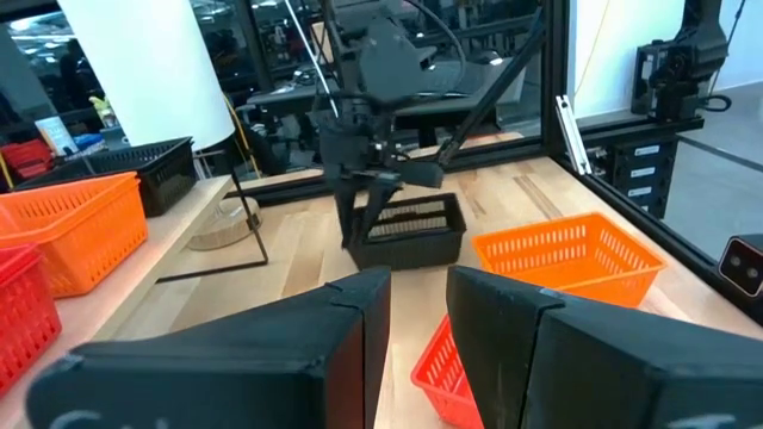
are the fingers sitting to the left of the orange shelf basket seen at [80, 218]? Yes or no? no
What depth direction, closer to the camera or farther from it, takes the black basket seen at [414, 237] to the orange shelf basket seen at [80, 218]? closer
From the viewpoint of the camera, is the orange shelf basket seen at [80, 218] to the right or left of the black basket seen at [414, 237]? left
